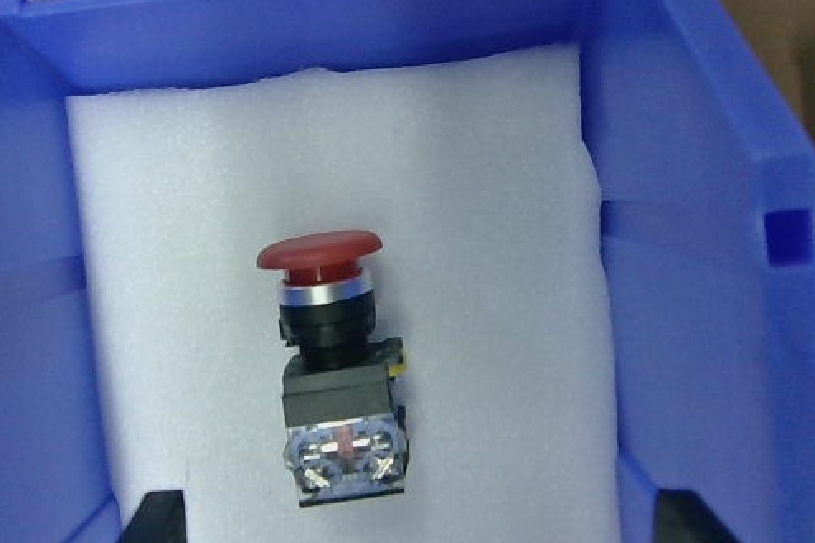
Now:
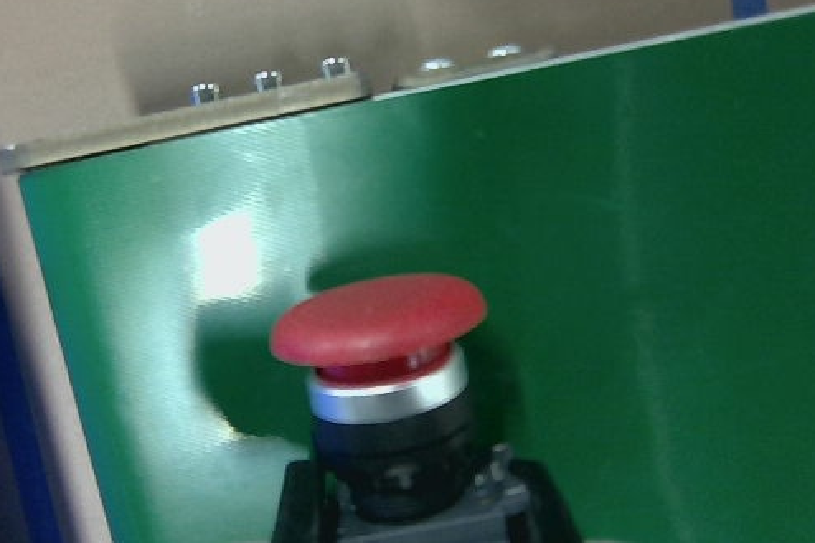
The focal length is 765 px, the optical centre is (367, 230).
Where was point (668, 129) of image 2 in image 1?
out of view
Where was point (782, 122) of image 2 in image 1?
out of view
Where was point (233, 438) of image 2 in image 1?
out of view
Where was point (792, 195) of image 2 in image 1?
out of view
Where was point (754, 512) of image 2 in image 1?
out of view
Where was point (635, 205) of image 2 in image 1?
out of view
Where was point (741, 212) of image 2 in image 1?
out of view
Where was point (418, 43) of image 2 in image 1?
out of view
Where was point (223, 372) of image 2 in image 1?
out of view
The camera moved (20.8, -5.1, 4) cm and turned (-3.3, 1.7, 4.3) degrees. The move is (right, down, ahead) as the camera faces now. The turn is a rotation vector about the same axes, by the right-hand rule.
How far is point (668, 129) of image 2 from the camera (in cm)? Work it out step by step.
In image 1: out of view, so can't triangulate
Depth by eye ≈ 16.2 cm
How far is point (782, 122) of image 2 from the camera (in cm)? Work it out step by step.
In image 1: out of view, so can't triangulate
Depth by eye ≈ 16.1 cm
